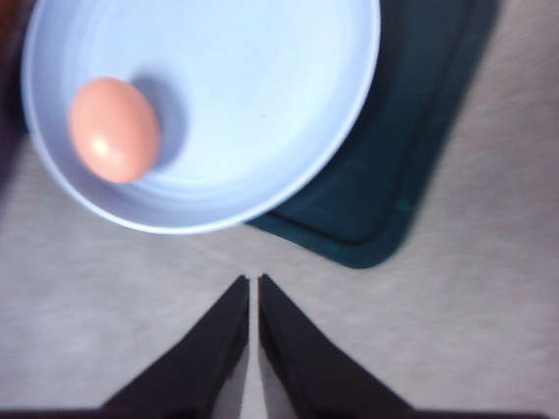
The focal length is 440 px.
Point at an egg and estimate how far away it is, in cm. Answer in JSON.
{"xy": [113, 129], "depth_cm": 22.8}
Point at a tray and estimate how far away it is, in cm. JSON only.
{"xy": [426, 133], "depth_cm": 21.9}
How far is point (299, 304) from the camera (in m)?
0.233
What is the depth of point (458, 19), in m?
0.221
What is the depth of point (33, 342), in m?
0.271
